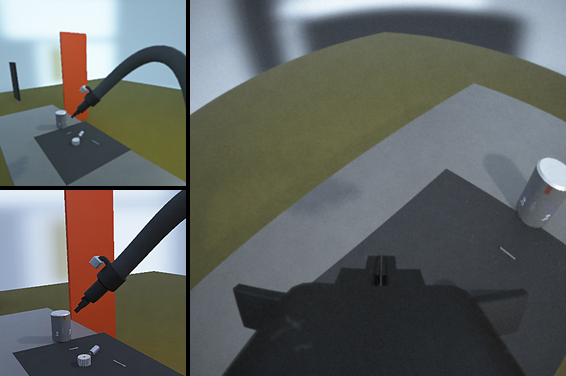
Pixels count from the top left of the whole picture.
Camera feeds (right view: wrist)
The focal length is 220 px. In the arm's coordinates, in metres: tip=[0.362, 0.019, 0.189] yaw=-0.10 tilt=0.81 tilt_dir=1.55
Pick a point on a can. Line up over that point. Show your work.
Can: pixel (544, 192)
Going straight down, the gripper lands at: (394, 315)
Gap right in the picture ≈ 0.236 m
Gap up in the picture ≈ 0.134 m
Picture right, in the arm's axes = (cos(yaw), sin(yaw)) = (cos(-0.10), sin(-0.10)) = (0.995, -0.100)
Picture up, in the arm's axes = (-sin(yaw), cos(yaw)) = (0.100, 0.995)
Move = gap right · picture right + gap up · picture up = 0.236 · (0.995, -0.100) + 0.134 · (0.100, 0.995) = (0.248, 0.110) m
New position = tip + move = (0.362, 0.019) + (0.248, 0.110) = (0.610, 0.129) m
Distance to move = √(0.248² + 0.110²) = 0.271 m
Lined up before the move (within 0.02 m)? 0.271 ≥ 0.02, so no
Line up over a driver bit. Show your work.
Driver bit: pixel (507, 254)
Going straight down, the gripper lands at: (394, 315)
Gap right in the picture ≈ 0.183 m
Gap up in the picture ≈ 0.079 m
Picture right, in the arm's axes = (cos(yaw), sin(yaw)) = (cos(-0.10), sin(-0.10)) = (0.995, -0.100)
Picture up, in the arm's axes = (-sin(yaw), cos(yaw)) = (0.100, 0.995)
Move = gap right · picture right + gap up · picture up = 0.183 · (0.995, -0.100) + 0.079 · (0.100, 0.995) = (0.190, 0.060) m
New position = tip + move = (0.362, 0.019) + (0.190, 0.060) = (0.552, 0.079) m
Distance to move = √(0.190² + 0.060²) = 0.199 m
Lined up before the move (within 0.02 m)? 0.199 ≥ 0.02, so no
